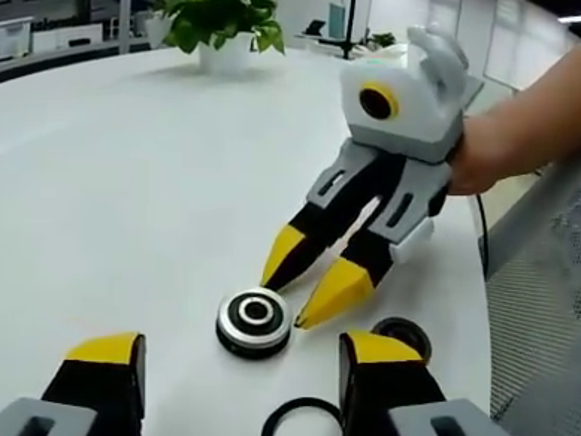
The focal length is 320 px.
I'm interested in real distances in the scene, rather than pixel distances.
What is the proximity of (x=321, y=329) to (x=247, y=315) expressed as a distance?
5.2 cm

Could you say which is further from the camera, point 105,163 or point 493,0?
point 493,0

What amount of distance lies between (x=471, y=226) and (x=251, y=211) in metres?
0.256

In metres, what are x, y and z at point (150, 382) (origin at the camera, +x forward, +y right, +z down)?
(0.138, -0.070, 0.089)

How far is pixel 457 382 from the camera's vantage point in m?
0.165

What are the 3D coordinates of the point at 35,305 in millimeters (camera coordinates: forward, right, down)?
(148, -160, 61)

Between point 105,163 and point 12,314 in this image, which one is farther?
point 105,163

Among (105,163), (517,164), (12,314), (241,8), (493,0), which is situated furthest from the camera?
(493,0)

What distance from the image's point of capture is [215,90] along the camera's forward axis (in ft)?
2.056

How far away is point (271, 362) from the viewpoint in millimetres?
166

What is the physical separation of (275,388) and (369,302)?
0.312 ft

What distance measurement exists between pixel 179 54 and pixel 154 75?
1.502ft

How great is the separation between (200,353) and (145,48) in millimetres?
2914

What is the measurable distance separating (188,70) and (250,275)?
77.7 cm

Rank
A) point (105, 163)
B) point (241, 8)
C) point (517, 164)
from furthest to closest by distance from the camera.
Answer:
1. point (241, 8)
2. point (105, 163)
3. point (517, 164)

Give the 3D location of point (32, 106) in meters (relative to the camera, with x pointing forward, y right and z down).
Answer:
(0.433, -0.497, -0.209)

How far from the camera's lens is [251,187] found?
0.316 m

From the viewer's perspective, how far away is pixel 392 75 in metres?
0.159

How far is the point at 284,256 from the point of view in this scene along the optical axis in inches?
7.85

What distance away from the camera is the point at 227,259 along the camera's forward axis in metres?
0.228

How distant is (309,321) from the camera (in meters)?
0.173

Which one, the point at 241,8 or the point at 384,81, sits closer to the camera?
the point at 384,81

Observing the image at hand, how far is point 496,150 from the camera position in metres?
0.214
